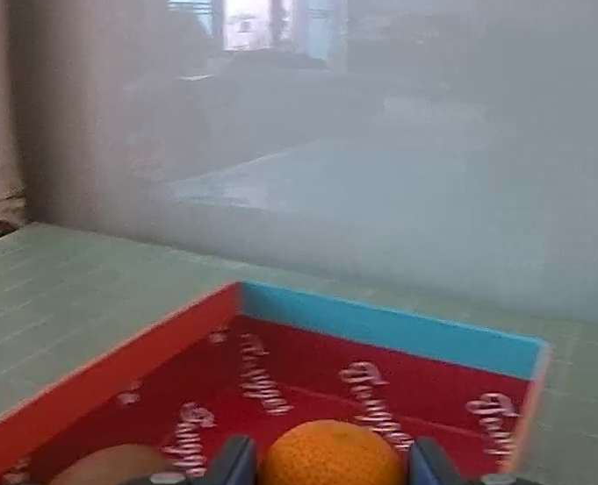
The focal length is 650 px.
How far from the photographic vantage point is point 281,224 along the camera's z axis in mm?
561

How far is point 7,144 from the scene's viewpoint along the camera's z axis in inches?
25.88

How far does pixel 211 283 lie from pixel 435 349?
0.235m

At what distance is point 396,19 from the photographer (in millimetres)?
467

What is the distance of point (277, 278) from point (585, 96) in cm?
26.3

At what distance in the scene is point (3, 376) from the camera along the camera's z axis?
1.172 feet

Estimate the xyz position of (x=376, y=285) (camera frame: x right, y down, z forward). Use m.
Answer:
(0.062, 0.034, 0.527)

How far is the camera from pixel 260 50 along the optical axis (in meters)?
0.532

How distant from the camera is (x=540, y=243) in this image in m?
0.453

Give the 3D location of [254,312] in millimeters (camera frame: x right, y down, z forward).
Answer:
(-24, 37, 346)

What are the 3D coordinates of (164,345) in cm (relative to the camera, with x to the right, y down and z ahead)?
(-6.2, 4.7, 29.7)

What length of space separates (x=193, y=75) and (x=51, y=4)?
216 millimetres

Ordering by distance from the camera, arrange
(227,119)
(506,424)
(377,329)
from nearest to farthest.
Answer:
(506,424), (377,329), (227,119)

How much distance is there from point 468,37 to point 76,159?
0.425 meters

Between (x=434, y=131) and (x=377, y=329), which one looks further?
(x=434, y=131)

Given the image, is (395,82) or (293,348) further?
(395,82)

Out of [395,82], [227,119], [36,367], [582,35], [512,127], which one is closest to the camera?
[36,367]

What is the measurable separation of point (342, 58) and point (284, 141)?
0.086 meters

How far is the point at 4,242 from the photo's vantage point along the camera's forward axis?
59.6 centimetres

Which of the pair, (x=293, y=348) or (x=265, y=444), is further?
(x=293, y=348)

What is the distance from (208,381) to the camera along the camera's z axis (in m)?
0.331

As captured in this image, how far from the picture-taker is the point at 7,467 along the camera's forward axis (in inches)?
8.50
